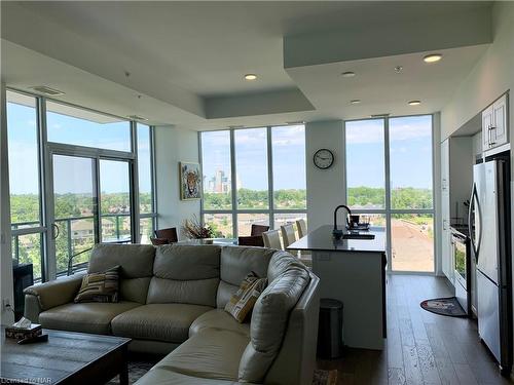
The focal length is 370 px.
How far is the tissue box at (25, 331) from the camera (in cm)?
246.5
